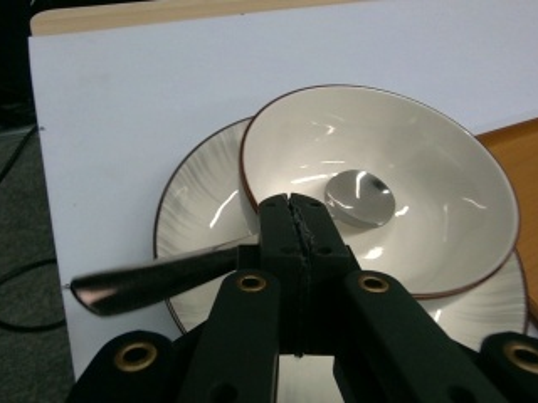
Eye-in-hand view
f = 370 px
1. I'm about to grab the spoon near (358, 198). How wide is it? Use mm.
Close to 35 mm.
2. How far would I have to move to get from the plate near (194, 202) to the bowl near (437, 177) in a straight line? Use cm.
~12.6 cm
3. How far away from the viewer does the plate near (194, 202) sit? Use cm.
About 19.6 cm.
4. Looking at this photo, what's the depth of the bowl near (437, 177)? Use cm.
Maybe 18.2 cm.
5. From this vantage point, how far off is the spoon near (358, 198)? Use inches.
Approximately 7.3 in.
